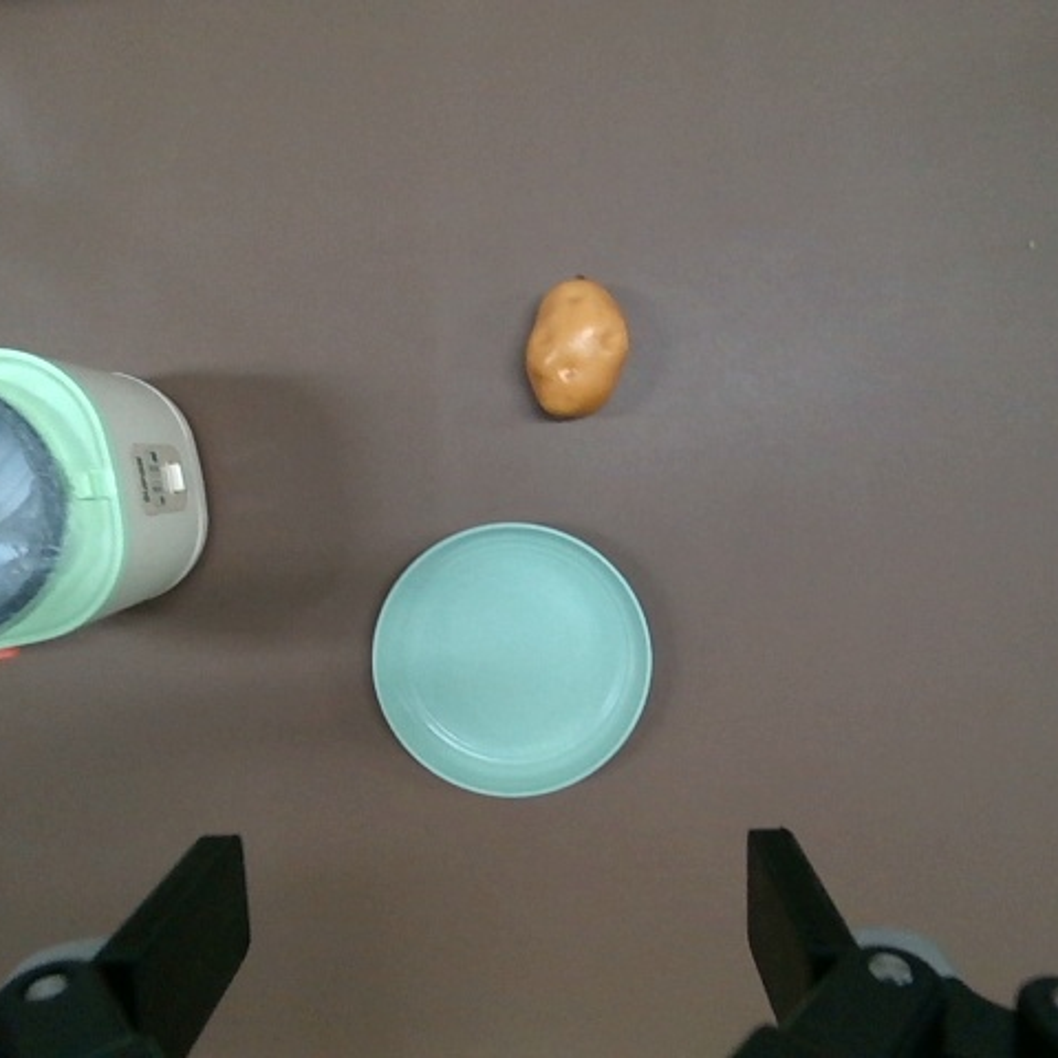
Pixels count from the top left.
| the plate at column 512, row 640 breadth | 7.8 inches |
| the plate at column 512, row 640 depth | 24.4 inches |
